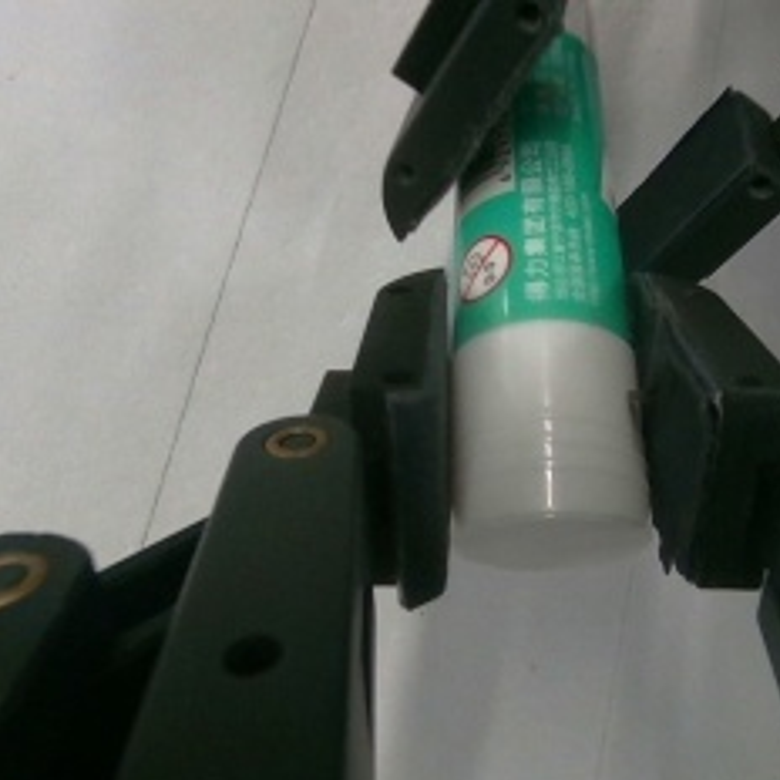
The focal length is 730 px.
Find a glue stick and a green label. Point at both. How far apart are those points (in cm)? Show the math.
Glue stick: pixel (546, 469), depth ~ 7.7 cm
Green label: pixel (536, 233), depth ~ 9.0 cm
Difference in the image plane ~ 2.8 cm
Depth difference = 9.0 - 7.7 = 1.3 cm
Total distance = sqrt(difference in the image plane**2 + depth difference**2) = sqrt(2.8**2 + 1.3**2) = 3.1 cm
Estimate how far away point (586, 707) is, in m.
0.138
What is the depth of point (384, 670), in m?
0.135
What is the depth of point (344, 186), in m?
0.154
